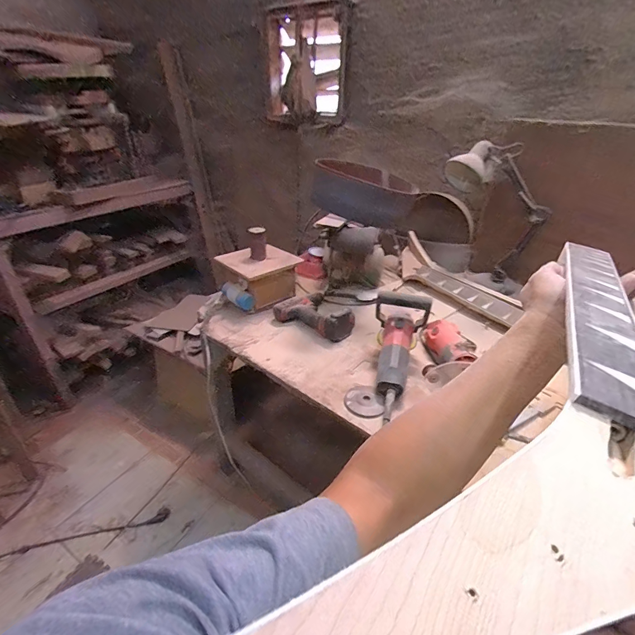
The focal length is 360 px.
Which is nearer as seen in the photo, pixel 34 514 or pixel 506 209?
pixel 506 209

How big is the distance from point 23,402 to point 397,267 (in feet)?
5.325

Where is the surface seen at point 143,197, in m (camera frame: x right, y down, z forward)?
(-0.810, -0.558, 1.667)

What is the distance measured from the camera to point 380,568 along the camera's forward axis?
0.119 metres

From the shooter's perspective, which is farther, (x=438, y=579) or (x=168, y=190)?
(x=168, y=190)

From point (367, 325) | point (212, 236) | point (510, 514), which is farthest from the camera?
point (212, 236)

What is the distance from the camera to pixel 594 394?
0.174m

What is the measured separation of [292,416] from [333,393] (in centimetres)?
90.5

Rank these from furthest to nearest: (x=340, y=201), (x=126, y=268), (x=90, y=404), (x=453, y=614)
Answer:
(x=126, y=268) > (x=90, y=404) > (x=340, y=201) > (x=453, y=614)

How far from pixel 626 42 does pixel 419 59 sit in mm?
562

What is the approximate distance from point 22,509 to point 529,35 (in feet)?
7.464

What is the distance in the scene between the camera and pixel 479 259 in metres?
1.241

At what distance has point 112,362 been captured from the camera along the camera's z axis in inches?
71.43

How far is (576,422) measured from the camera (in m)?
0.166

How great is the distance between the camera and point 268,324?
101.1 cm

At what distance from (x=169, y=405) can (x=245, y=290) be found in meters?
0.929

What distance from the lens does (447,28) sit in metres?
1.142

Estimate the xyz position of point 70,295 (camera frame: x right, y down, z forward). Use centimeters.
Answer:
(-109.3, -9.8, 158.3)

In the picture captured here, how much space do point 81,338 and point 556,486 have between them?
6.280 feet

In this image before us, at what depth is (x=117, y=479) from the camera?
1.420m

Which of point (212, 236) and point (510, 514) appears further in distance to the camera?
point (212, 236)

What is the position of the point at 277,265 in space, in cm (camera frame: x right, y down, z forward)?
(-12.0, -15.7, 107.9)

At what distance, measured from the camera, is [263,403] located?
1.560 metres
